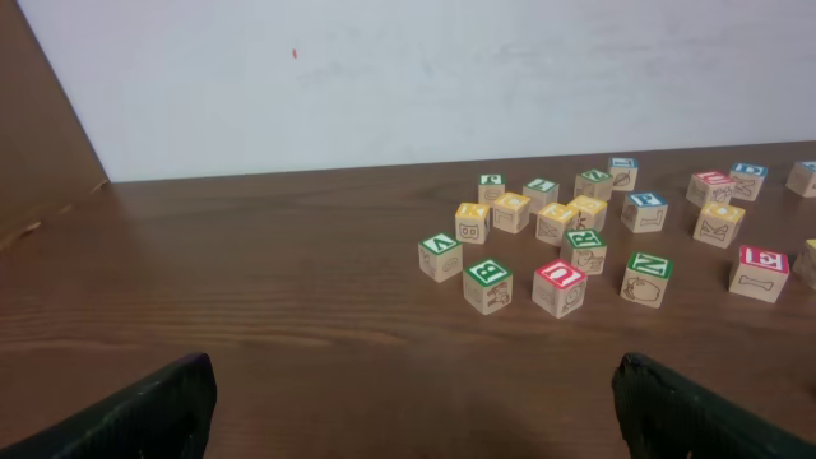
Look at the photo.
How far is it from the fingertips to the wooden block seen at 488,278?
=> Around 244 mm, I'd say.
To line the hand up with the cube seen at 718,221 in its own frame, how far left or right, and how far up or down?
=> The alignment correction needed for the cube seen at 718,221 in gripper coordinates is 283 mm to the right and 87 mm down.
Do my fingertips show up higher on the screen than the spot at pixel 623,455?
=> Yes.
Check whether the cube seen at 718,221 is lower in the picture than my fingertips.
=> No.
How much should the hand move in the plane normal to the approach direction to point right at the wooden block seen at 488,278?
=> You'd move 62 mm to the right and 108 mm down.
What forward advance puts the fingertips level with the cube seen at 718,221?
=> About 273 mm, forward only.
